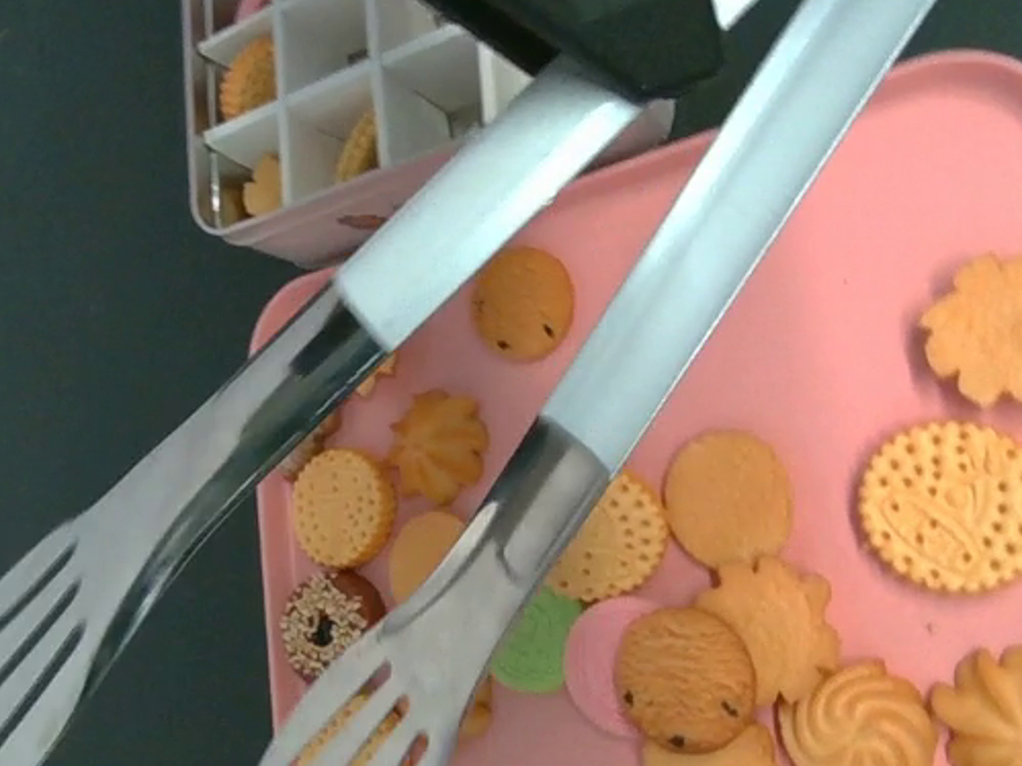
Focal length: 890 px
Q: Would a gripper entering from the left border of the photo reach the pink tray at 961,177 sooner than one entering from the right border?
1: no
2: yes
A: 1: no
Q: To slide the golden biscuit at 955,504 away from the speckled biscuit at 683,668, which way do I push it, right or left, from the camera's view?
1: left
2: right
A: 2: right
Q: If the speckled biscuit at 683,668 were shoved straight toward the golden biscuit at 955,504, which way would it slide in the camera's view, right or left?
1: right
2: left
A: 1: right
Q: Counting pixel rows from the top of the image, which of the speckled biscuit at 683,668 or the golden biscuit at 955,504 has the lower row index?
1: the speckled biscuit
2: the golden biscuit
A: 2: the golden biscuit
